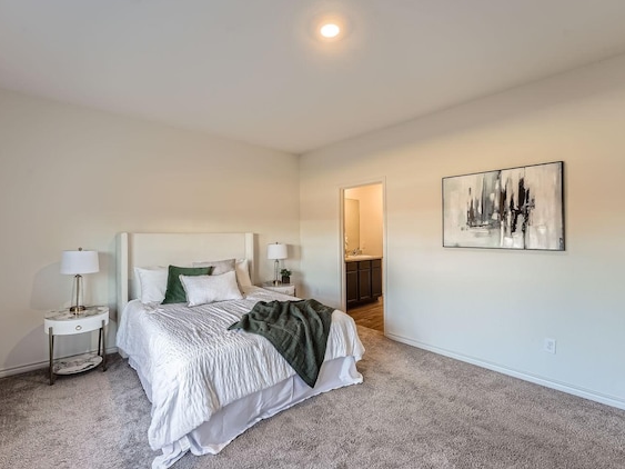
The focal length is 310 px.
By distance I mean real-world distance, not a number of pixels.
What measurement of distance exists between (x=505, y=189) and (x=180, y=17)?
298 cm

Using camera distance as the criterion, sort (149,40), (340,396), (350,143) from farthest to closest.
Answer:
(350,143) → (340,396) → (149,40)

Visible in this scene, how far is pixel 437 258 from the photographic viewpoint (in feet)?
11.6

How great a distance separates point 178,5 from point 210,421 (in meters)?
2.56

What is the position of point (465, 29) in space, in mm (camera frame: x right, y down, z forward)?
(1020, -1368, 2108)

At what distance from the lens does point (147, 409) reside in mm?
2369

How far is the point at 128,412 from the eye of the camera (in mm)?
2317

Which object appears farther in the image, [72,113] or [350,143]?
[350,143]

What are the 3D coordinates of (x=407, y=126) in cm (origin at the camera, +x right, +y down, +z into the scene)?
(114, -130, 377)

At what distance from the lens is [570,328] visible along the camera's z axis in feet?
8.70

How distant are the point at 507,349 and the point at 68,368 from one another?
4.12 metres

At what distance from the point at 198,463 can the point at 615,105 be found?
3848 mm

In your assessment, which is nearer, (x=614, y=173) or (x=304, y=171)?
(x=614, y=173)

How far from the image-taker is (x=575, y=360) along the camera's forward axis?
2626 millimetres

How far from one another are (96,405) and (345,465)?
1.97 m

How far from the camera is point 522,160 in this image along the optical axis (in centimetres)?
289

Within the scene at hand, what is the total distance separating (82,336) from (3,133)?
82.1 inches

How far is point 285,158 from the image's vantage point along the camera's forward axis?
5.18 metres

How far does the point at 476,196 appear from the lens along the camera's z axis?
3.16 meters

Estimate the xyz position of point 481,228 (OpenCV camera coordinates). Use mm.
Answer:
(1673, -62, 3139)

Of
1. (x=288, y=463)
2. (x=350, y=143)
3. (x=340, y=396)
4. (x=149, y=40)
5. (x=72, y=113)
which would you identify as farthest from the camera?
(x=350, y=143)

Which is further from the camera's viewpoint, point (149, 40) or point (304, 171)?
point (304, 171)

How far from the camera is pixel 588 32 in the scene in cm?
216
